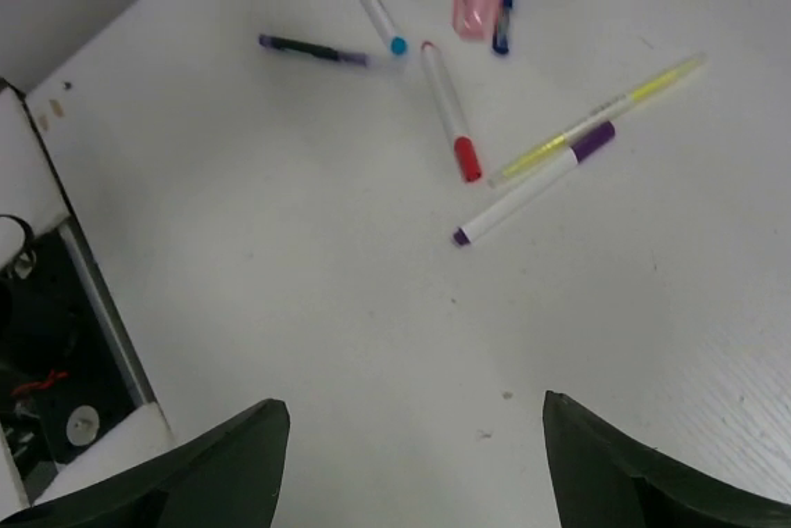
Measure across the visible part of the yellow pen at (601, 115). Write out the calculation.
Actual span ≈ 15.7 cm
Edge pixels: (490, 181), (704, 54)
Apparent span = √((704 - 490)² + (181 - 54)²) = 249 px
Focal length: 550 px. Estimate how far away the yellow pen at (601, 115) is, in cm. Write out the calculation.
Depth = focal length × actual span / apparent span = 550 × 15.7 / 249 = 34.7 cm
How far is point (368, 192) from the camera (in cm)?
39.4
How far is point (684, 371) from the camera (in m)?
0.303
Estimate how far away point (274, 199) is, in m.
0.418
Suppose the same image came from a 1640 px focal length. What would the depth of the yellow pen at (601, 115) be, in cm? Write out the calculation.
Depth = focal length × actual span / apparent span = 1640 × 15.7 / 249 = 103.4 cm
